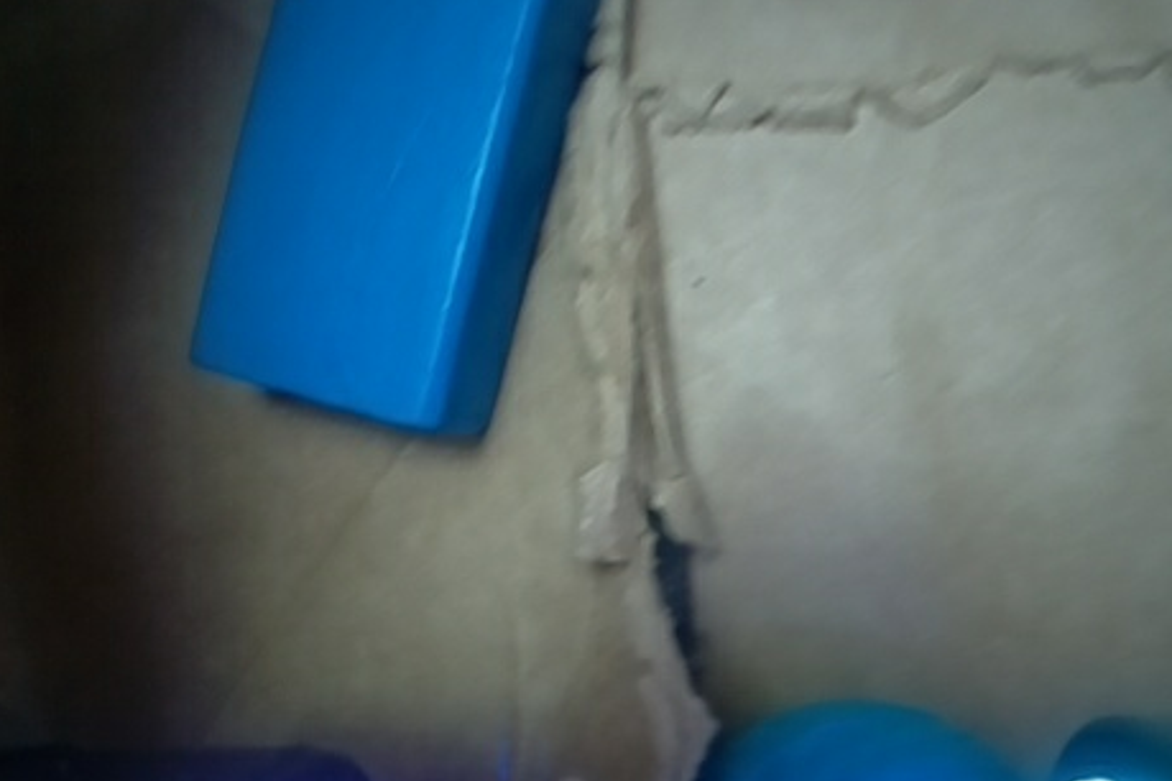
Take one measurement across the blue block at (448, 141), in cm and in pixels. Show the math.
True span ≈ 3.2 cm
Edge pixels: (253, 90), (554, 169)
Span in the image = sqrt((554 - 253)^2 + (169 - 90)^2) = 311 px
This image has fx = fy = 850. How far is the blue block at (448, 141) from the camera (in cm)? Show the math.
Depth = focal length * true span / span in the image = 850 * 3.2 / 311 = 8.7 cm
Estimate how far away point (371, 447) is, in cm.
10.1
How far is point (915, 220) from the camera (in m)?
0.097
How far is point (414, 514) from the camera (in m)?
0.100
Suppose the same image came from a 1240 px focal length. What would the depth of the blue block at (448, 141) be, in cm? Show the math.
Depth = focal length * true span / span in the image = 1240 * 3.2 / 311 = 12.8 cm
